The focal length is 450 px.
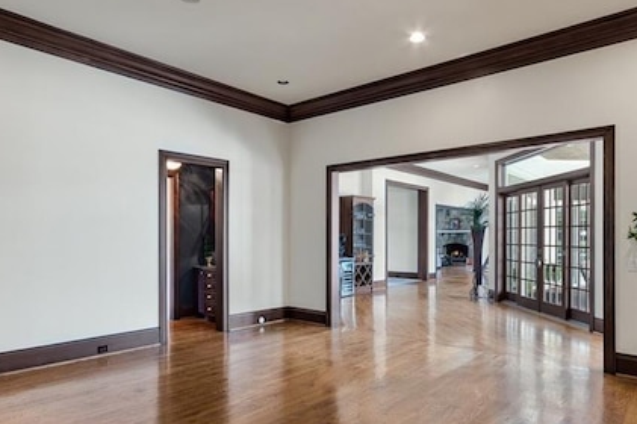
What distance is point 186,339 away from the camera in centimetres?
588

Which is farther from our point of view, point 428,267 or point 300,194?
point 428,267

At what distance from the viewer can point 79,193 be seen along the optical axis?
4974mm

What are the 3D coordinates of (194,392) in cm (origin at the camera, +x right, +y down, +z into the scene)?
(-105, 154, 389)

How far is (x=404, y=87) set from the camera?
19.4ft

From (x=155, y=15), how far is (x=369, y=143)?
3144 mm

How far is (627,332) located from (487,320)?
9.55 feet

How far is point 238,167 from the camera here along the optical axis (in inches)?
261

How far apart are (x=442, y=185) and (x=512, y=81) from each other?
901 centimetres

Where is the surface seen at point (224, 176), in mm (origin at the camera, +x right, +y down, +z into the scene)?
(-1313, -502, 6460)

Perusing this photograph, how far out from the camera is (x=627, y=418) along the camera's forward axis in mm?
3167

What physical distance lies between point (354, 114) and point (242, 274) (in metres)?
2.85

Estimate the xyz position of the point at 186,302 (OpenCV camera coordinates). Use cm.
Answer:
(-215, 148, 753)

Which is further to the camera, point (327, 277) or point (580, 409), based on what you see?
point (327, 277)

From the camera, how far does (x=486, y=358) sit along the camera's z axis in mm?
4807

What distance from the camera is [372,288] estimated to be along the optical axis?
34.5 ft

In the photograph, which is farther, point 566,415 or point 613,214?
point 613,214

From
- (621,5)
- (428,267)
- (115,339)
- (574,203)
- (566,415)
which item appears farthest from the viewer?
(428,267)

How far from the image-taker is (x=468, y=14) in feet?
13.8

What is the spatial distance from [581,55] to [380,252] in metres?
7.16

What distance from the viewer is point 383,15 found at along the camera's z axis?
4.27m

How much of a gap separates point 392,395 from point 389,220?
32.6 feet

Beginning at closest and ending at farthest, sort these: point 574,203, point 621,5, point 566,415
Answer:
point 566,415 < point 621,5 < point 574,203
